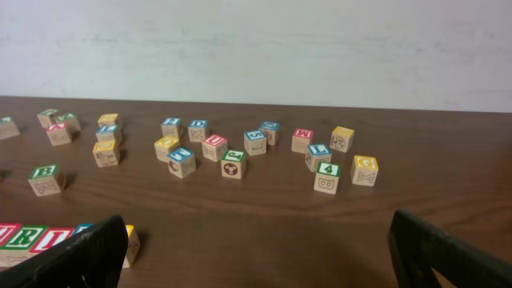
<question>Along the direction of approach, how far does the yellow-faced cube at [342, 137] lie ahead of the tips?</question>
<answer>I'd say 33.3 cm.</answer>
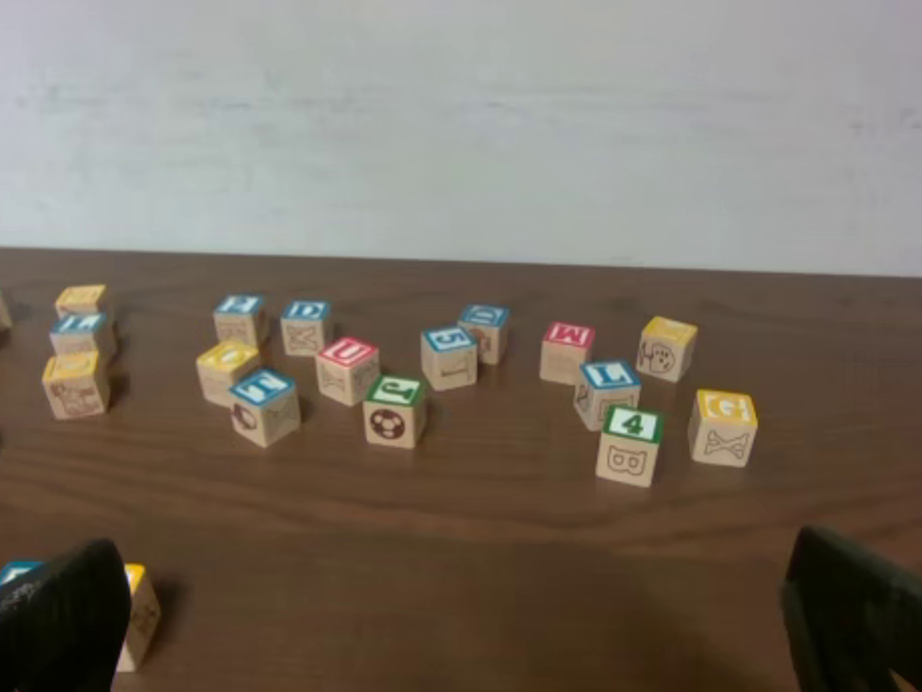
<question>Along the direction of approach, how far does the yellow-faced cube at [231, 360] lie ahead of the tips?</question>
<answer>I'd say 30.3 cm.</answer>
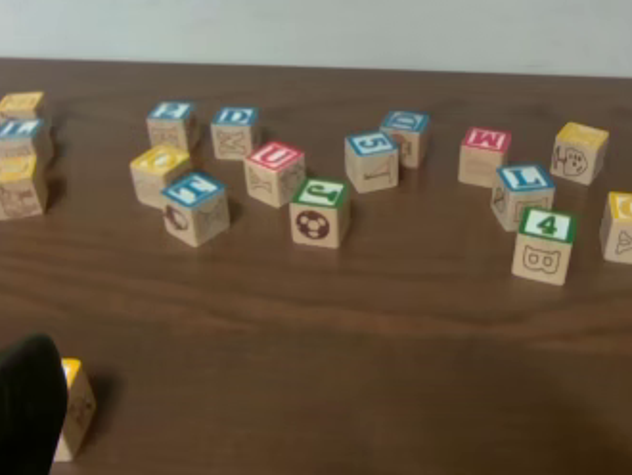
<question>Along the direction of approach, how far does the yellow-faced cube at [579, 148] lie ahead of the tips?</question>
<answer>I'd say 33.3 cm.</answer>
